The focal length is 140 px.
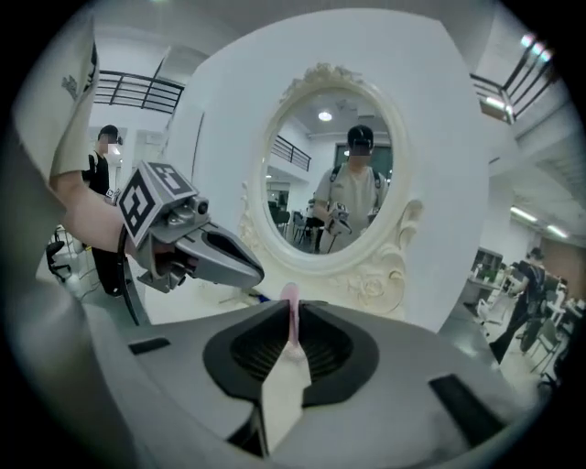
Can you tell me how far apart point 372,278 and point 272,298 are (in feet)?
0.91

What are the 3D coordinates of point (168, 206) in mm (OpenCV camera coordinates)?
(-129, -26, 113)

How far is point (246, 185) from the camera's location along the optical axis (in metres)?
0.55

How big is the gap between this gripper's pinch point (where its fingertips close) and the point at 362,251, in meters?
0.28

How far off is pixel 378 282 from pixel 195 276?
369 mm

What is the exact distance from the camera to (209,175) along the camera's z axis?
84.0 centimetres

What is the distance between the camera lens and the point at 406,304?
0.28 meters

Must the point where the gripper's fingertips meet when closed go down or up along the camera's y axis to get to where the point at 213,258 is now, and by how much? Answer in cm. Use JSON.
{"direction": "up", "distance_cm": 2.4}

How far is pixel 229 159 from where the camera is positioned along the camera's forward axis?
0.68 m

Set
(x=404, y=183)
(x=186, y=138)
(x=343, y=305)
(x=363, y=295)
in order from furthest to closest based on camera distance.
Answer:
1. (x=186, y=138)
2. (x=343, y=305)
3. (x=363, y=295)
4. (x=404, y=183)

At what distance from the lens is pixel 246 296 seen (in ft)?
1.57

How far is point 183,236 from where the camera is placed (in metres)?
0.13

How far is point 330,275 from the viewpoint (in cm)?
38.3

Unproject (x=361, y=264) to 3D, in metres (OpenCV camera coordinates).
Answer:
(0.176, 0.086, 0.333)

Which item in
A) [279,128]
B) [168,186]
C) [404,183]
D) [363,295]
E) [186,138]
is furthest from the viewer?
[186,138]

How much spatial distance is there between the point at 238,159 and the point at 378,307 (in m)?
0.83

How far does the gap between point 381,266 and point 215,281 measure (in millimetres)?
353

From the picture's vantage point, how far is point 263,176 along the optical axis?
537mm

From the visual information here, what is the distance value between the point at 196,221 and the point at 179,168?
1263 millimetres

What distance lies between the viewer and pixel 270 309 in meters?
0.09

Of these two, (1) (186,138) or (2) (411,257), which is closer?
(2) (411,257)

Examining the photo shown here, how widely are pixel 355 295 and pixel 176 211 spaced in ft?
1.41

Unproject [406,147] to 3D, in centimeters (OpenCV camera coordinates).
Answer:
(25.9, -19.2, 23.6)

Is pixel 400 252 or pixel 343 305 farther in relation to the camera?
pixel 343 305

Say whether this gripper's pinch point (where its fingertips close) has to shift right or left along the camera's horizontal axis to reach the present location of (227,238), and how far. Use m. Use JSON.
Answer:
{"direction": "left", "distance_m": 0.085}

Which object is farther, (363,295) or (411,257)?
(363,295)

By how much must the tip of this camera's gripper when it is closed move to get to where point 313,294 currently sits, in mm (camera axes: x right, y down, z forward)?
(72, 151, 312)
